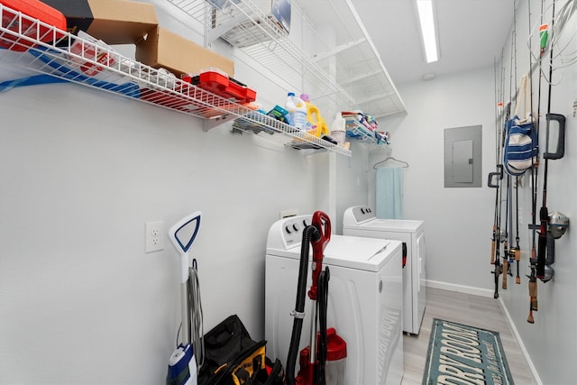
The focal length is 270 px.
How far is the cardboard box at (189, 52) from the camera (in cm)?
94.1
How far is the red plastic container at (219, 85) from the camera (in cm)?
94.5
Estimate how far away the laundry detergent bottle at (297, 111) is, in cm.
159.7
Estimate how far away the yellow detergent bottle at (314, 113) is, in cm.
191.8
